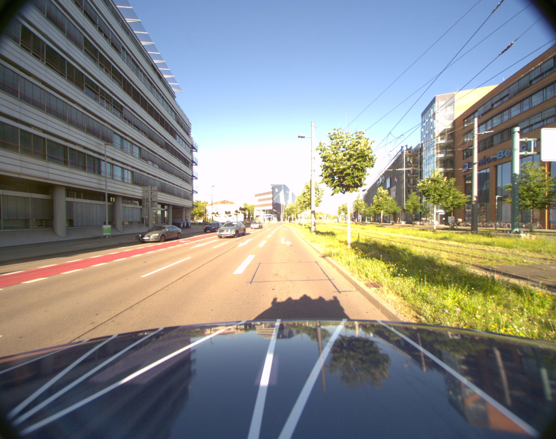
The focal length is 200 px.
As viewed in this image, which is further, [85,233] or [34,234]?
[85,233]

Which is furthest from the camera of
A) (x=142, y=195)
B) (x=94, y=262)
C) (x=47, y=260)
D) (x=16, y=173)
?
(x=142, y=195)

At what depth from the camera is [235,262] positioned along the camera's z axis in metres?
7.89

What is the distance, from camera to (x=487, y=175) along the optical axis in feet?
130

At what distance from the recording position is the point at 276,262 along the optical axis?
7.72m

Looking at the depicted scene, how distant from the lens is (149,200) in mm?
19982

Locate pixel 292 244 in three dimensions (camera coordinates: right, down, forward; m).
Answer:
(0.91, 1.49, 13.03)

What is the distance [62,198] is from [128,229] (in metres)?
8.16

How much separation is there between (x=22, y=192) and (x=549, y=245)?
31.9m

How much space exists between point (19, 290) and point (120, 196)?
18816 millimetres

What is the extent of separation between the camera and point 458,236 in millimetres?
16351

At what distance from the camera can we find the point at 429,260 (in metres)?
7.40

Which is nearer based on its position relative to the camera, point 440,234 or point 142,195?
point 440,234

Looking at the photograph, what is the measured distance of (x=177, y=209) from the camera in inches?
1713

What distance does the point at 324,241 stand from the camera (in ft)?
40.3

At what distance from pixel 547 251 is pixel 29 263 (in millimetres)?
24555

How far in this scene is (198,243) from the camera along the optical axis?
15646mm

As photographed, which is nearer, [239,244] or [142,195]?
[239,244]

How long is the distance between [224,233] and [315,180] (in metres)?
9.12

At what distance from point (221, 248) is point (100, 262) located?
18.2 ft

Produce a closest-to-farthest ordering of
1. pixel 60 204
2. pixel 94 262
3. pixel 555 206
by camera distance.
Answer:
pixel 94 262
pixel 60 204
pixel 555 206

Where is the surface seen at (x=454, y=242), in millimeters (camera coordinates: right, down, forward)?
(12668, 1483, 14087)

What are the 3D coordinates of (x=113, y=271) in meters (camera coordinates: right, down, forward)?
(-6.00, 1.82, 7.07)
